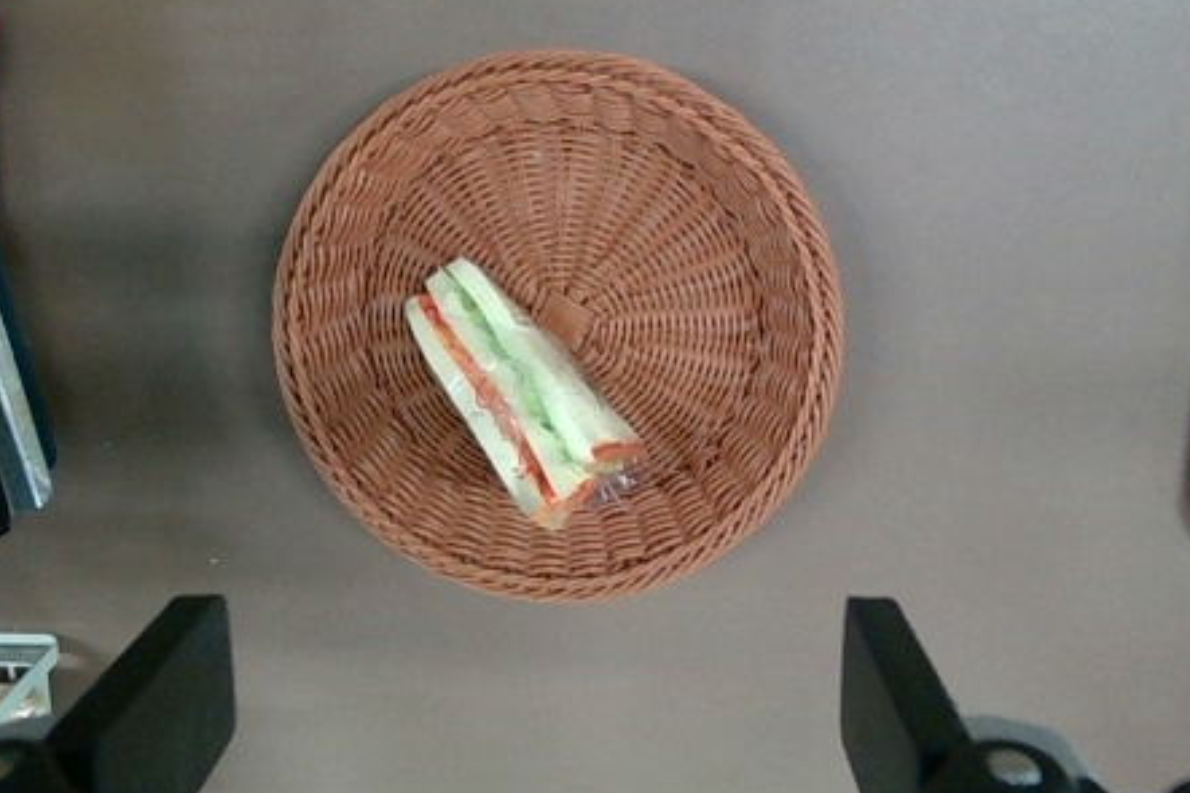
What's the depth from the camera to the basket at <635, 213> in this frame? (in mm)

Relative to the camera, the basket at <635, 213> sits at a depth of 558 millimeters.

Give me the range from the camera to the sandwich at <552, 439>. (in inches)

The range from the camera to the sandwich at <552, 439> is 19.1 inches.

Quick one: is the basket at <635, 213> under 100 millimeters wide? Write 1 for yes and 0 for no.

0

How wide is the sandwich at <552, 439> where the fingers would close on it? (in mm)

To fit around the sandwich at <552, 439>, the fingers should spread 61 millimeters.

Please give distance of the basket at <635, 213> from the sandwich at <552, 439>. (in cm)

The actual distance between the basket at <635, 213> and the sandwich at <552, 439> is close to 13.7 centimeters.

